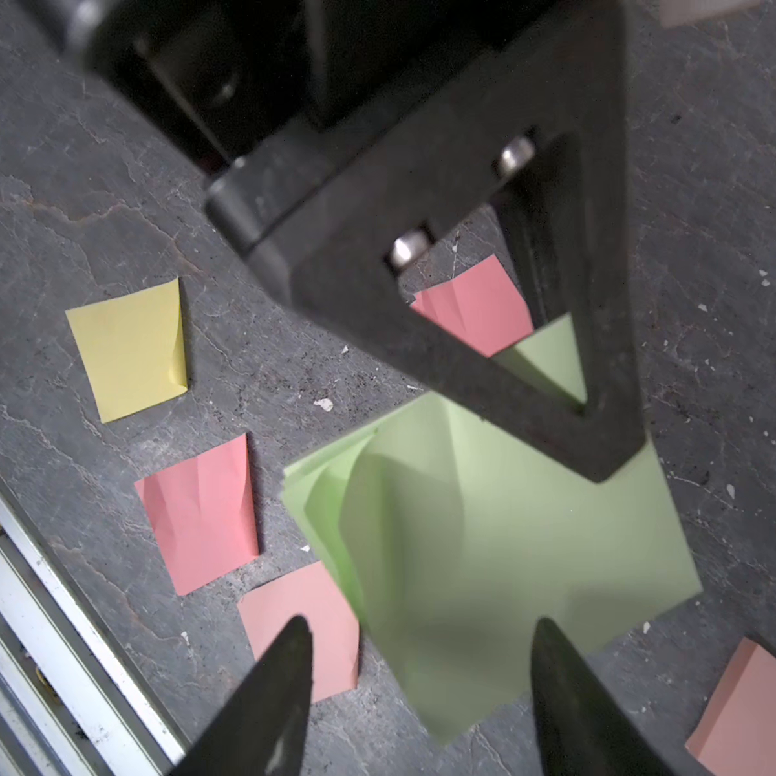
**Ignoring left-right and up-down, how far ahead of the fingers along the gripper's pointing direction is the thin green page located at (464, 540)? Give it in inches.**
0.4in.

